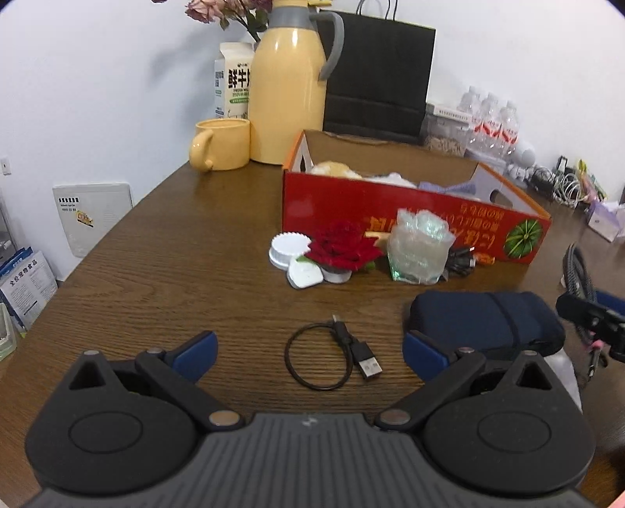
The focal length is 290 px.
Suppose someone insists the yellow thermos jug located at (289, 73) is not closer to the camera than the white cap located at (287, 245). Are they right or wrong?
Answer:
Right.
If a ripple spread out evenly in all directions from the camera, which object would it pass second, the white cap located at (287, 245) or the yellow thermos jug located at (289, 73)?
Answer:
The yellow thermos jug.
